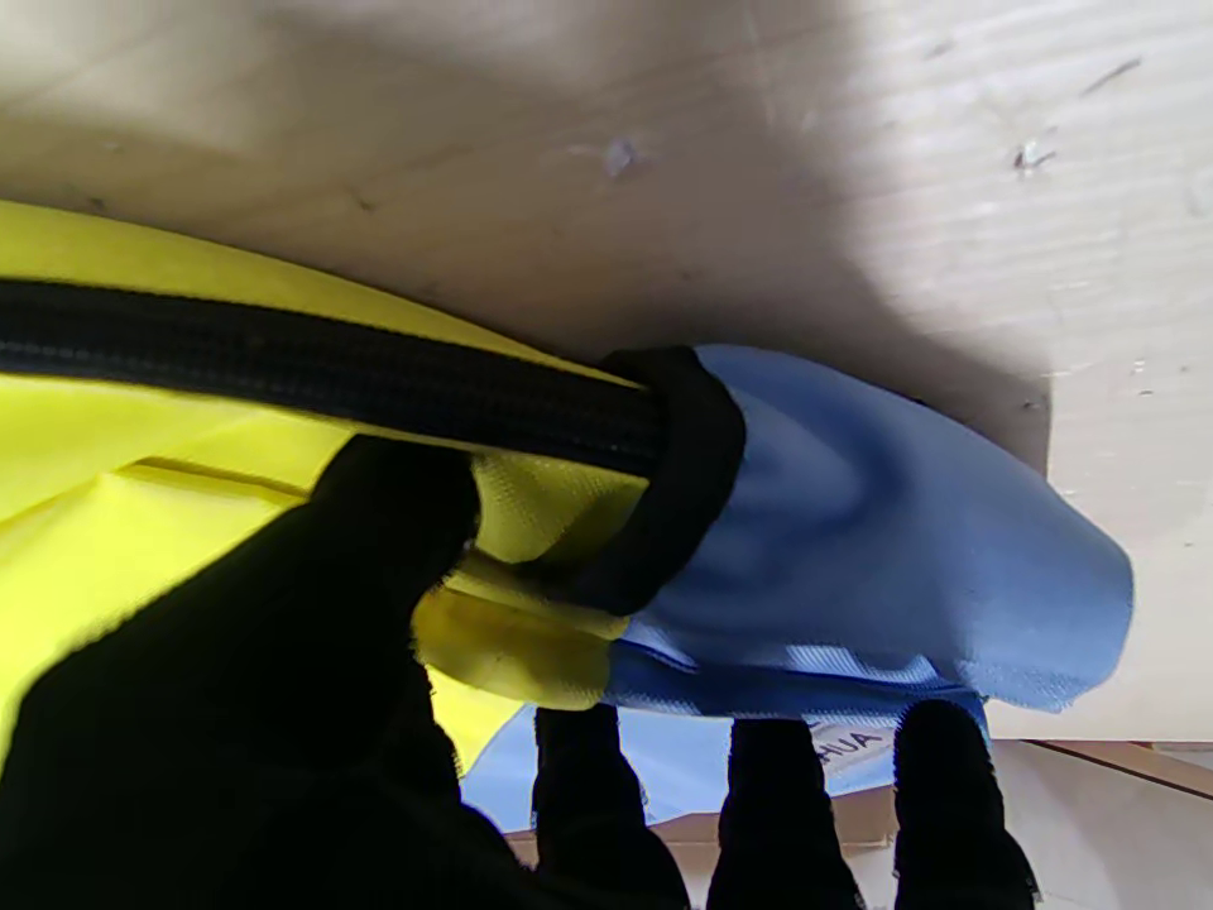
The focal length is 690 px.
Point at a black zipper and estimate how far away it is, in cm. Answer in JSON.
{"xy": [300, 362], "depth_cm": 7.7}
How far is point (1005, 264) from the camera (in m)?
0.10
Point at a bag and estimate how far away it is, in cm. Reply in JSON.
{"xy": [771, 547], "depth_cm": 10.4}
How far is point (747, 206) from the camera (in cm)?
9.5
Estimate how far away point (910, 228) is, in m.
0.10
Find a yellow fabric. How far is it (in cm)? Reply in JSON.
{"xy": [75, 535], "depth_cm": 11.8}
